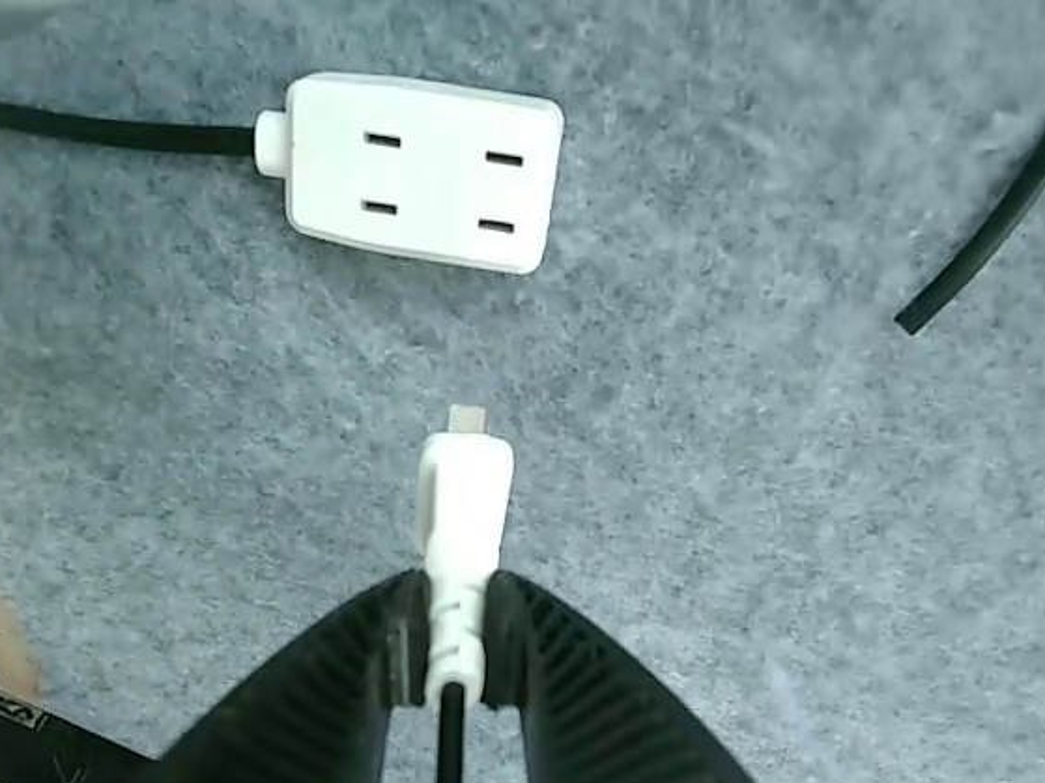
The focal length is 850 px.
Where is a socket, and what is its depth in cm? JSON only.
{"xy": [421, 172], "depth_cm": 16.5}
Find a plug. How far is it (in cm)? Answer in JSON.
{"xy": [460, 494], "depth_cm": 13.4}
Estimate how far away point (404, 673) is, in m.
0.114
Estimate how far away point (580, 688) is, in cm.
10.4
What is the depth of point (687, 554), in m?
0.224
